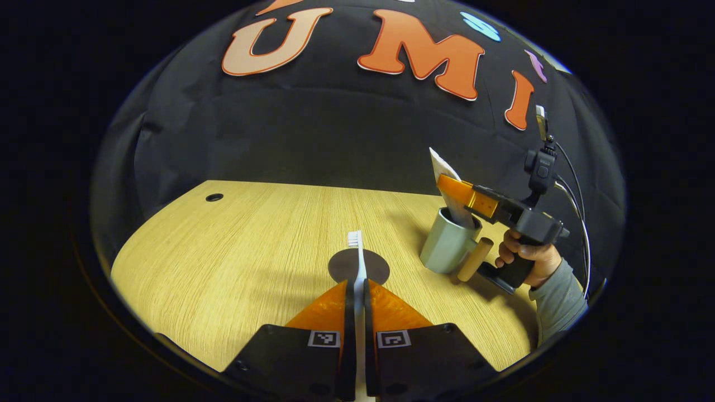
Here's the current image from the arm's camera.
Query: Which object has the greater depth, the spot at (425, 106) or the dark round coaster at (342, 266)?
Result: the spot at (425, 106)
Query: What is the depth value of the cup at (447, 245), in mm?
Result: 227 millimetres
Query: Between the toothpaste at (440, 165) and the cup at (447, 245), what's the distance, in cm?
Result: 13.2 centimetres
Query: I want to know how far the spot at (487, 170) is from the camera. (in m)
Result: 0.539 metres
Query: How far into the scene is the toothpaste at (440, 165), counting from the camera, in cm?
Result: 23.0 centimetres
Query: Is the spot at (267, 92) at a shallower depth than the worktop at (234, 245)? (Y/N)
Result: N
